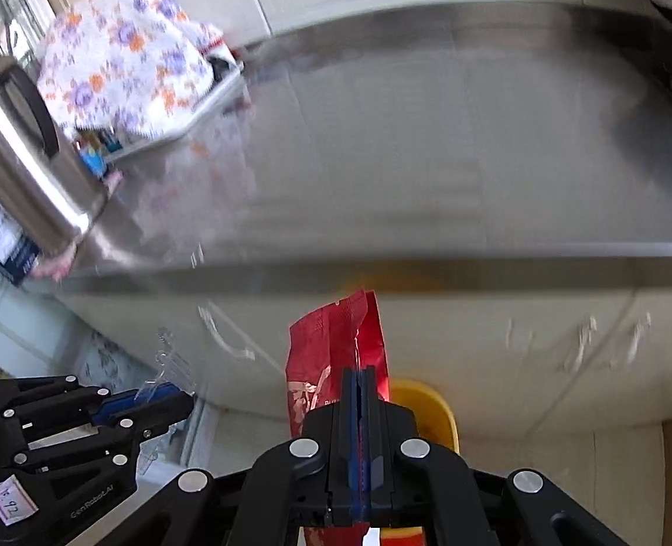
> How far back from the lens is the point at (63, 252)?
16.0 inches.
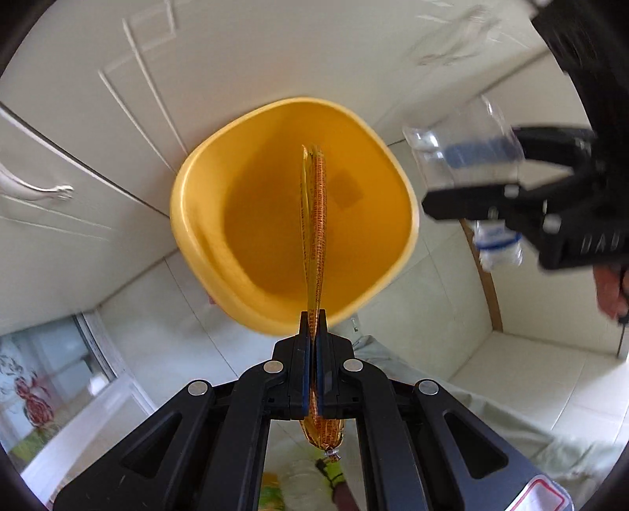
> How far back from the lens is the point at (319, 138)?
10.5 inches.
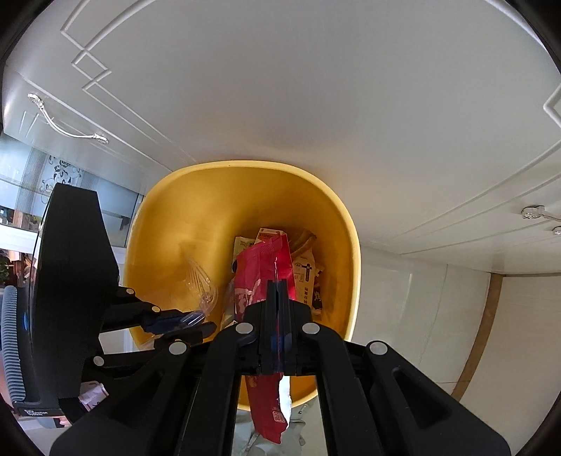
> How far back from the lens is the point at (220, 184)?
8.1 inches.
